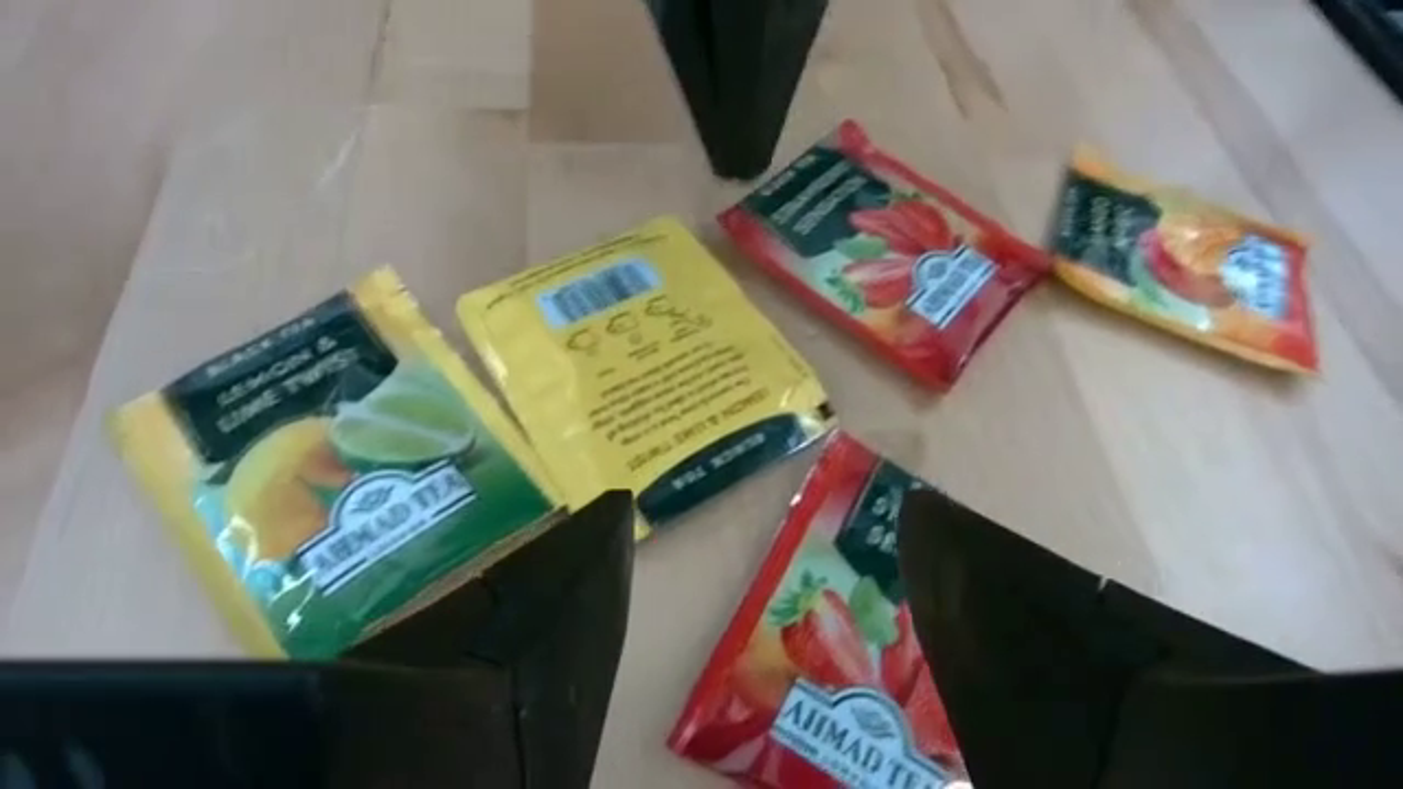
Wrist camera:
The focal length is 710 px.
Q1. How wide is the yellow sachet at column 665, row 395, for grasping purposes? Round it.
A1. Roughly 6 cm.

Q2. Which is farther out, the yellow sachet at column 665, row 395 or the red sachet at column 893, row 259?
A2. The red sachet is further.

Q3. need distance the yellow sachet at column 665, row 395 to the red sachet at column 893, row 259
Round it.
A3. About 8 cm apart.

